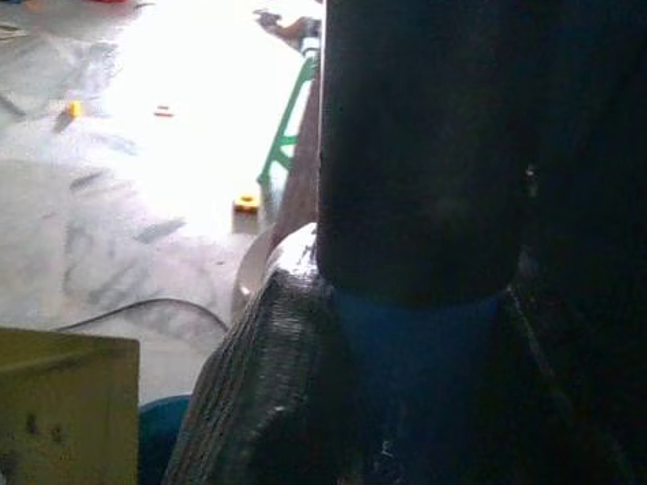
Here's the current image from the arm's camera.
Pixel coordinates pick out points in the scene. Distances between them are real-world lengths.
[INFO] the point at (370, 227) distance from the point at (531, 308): 2 cm.
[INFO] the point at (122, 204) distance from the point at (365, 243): 122 cm.
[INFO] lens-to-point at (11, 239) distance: 104 cm.
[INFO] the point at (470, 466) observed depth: 7 cm.
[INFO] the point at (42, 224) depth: 110 cm.
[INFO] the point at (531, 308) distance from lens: 7 cm.
